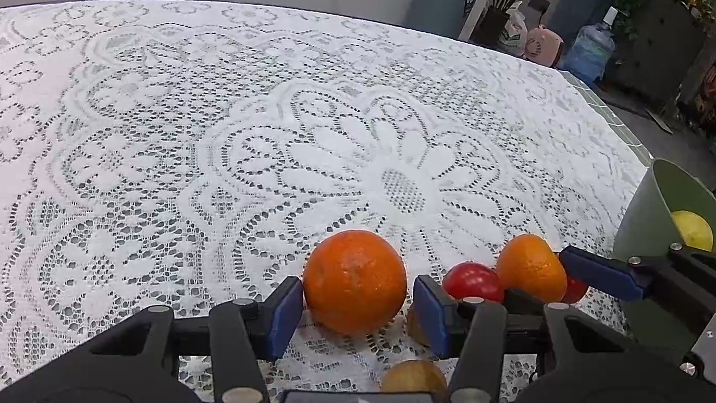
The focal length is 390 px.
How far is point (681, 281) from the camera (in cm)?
13.1
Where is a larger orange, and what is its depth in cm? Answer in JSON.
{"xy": [355, 281], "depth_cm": 13.8}
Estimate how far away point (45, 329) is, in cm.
11.7
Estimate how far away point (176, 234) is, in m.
0.174
